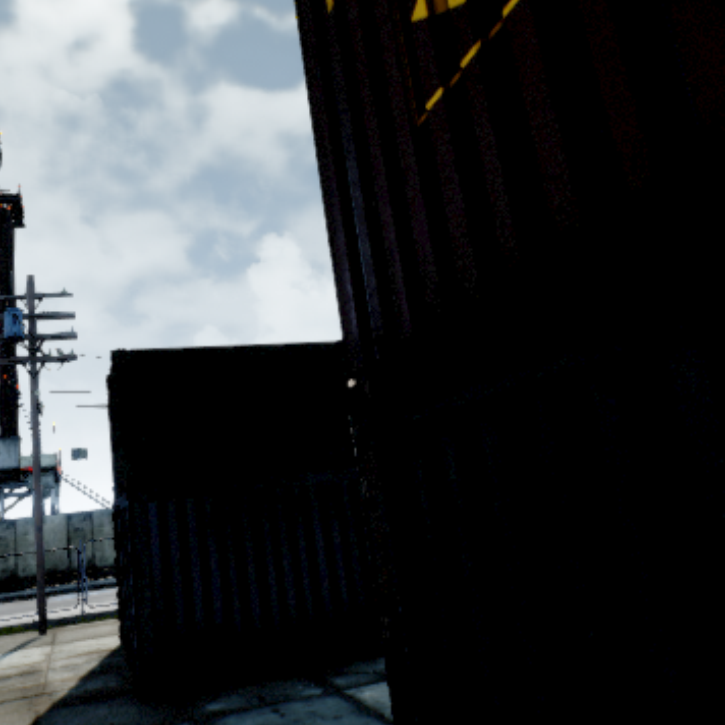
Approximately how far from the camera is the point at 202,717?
8175 millimetres

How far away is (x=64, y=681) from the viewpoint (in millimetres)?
10671

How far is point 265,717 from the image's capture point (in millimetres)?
8009

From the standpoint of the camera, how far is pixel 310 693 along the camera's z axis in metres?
8.92

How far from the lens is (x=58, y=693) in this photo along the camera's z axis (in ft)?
32.5

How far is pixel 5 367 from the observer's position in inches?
1552
